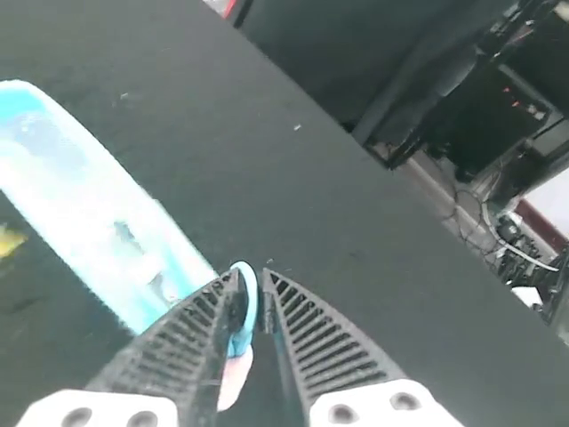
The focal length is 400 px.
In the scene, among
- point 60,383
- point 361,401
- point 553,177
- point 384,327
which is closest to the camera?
point 361,401

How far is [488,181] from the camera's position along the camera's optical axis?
173.9 centimetres

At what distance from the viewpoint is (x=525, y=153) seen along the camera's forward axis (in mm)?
1673

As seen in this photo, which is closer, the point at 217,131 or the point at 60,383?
the point at 60,383

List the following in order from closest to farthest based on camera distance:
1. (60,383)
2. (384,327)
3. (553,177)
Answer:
(60,383) → (384,327) → (553,177)

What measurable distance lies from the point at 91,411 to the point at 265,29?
88.7 centimetres

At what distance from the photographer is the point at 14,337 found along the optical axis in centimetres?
27.0

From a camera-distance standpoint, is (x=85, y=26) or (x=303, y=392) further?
(x=85, y=26)

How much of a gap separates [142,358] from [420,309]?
350 millimetres

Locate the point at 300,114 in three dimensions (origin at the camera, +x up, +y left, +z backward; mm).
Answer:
(118, -10, -477)

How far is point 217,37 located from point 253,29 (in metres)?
0.416

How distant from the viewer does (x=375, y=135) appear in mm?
928

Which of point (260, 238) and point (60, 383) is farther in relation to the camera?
point (260, 238)

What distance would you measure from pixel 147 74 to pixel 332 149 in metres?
0.218

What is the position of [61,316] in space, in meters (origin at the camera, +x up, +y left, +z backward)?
(-0.073, 0.164, -0.287)

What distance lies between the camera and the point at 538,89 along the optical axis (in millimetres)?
1499

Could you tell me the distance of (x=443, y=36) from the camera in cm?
71.4

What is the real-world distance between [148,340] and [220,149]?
1.072ft

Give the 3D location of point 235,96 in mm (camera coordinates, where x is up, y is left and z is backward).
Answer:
(133, 65, -454)

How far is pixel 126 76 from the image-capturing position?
41.6 cm

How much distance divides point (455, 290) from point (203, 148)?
0.301m

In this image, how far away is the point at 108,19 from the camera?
1.463ft

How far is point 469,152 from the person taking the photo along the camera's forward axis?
1.598 meters
